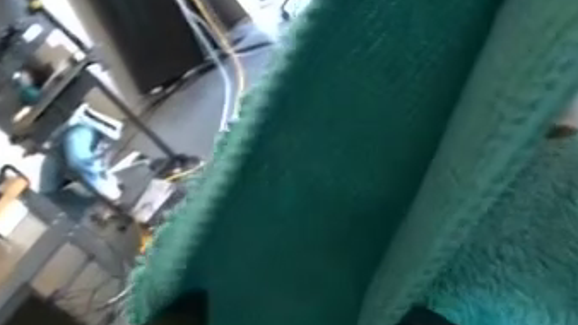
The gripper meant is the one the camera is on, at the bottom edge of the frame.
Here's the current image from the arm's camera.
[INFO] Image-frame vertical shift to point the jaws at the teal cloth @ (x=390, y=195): up
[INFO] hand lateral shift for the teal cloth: right by 1.6 centimetres
